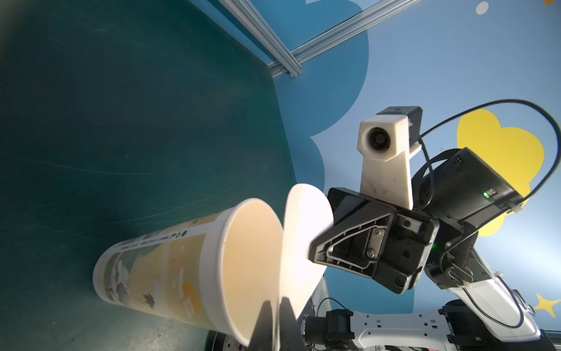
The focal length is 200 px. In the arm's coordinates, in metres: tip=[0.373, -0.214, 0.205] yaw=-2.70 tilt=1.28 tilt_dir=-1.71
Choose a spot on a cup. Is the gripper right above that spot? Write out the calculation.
Cup: at (169, 261)
Where the gripper would land: (141, 294)
Offset right in the picture ≈ -0.012 m, ignoring height (the point only appears right of the landing spot because of the viewpoint)
Offset up in the picture ≈ 0.018 m
Picture right, in the arm's axes = (cos(yaw), sin(yaw)) = (cos(-2.70), sin(-2.70)) = (-0.904, -0.427)
Picture up, in the arm's axes = (-sin(yaw), cos(yaw)) = (0.427, -0.904)
Move = offset right × picture right + offset up × picture up = -0.012 × (-0.904, -0.427) + 0.018 × (0.427, -0.904) = (0.019, -0.011) m
Target = tip + move = (0.373, -0.214) + (0.019, -0.011) = (0.392, -0.225) m
Length of the move = √(0.019² + (-0.011)²) = 0.022 m
Lined up (within 0.02 m)? 0.022 ≥ 0.02, so no
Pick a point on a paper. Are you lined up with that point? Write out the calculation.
Paper: at (303, 243)
Where the gripper would land: (141, 294)
Offset right in the picture ≈ 0.043 m
Offset up in the picture ≈ 0.030 m
Picture right, in the arm's axes = (cos(yaw), sin(yaw)) = (cos(-2.70), sin(-2.70)) = (-0.904, -0.427)
Picture up, in the arm's axes = (-sin(yaw), cos(yaw)) = (0.427, -0.904)
Move = offset right × picture right + offset up × picture up = 0.043 × (-0.904, -0.427) + 0.030 × (0.427, -0.904) = (-0.026, -0.045) m
Target = tip + move = (0.373, -0.214) + (-0.026, -0.045) = (0.347, -0.259) m
Length of the move = √((-0.026)² + (-0.045)²) = 0.052 m
Lined up (within 0.02 m)? 0.052 ≥ 0.02, so no
